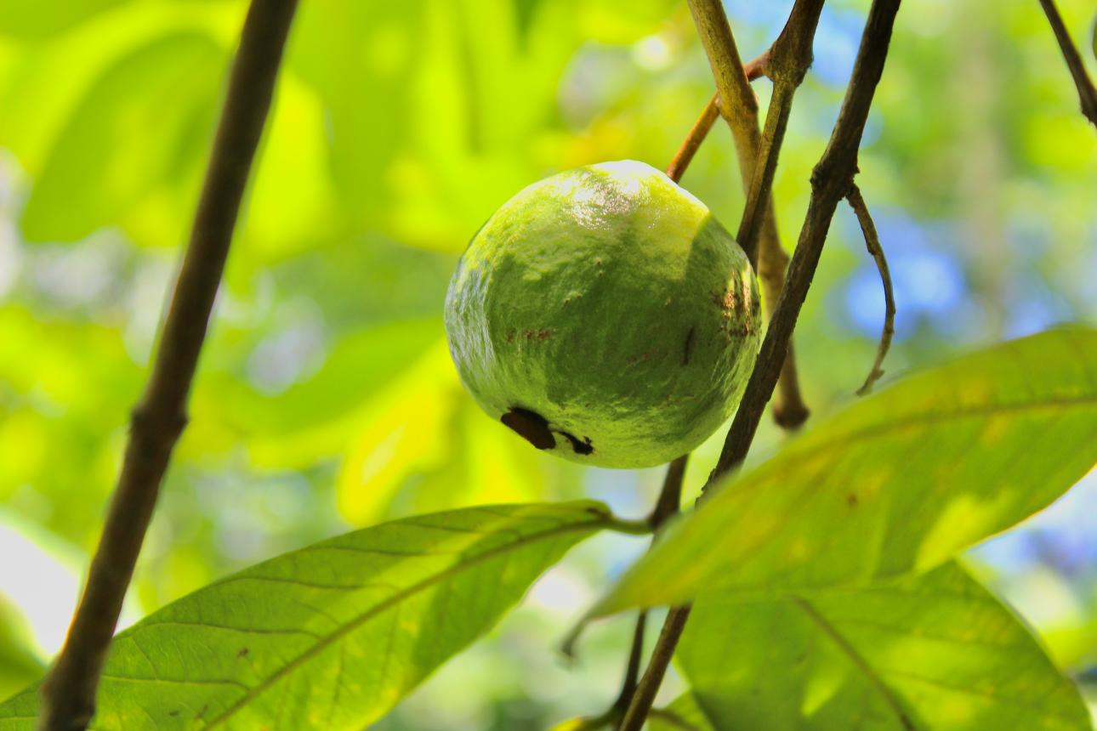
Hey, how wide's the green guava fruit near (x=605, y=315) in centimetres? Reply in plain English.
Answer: 6.2 cm wide.
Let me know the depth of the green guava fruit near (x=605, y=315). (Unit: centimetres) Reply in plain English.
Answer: I'd estimate 31.2 cm.
